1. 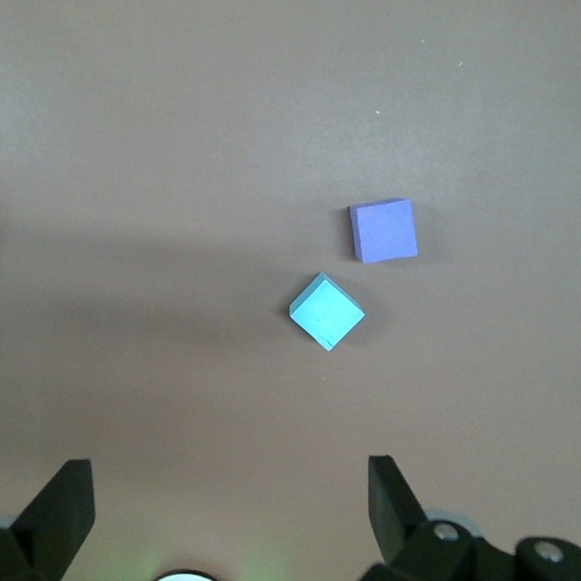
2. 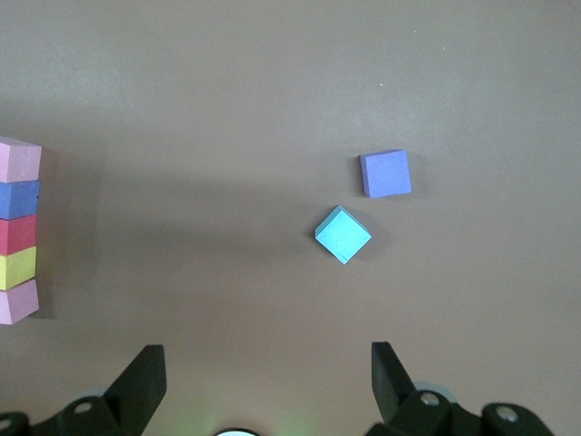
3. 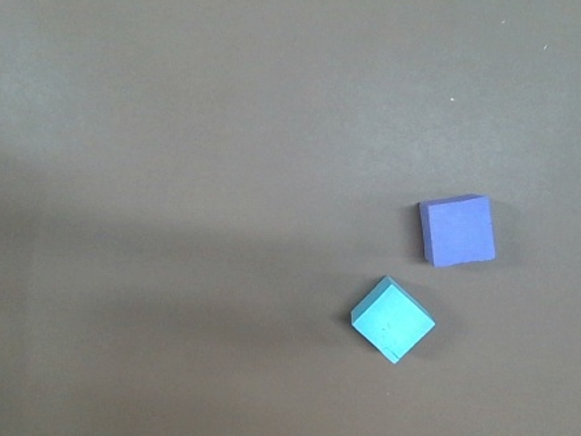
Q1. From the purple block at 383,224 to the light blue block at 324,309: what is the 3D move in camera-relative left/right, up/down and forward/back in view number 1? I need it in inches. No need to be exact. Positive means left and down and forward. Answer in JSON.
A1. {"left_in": 2, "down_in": 4, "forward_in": 1}

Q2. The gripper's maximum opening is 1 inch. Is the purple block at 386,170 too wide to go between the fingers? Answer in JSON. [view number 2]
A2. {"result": true}

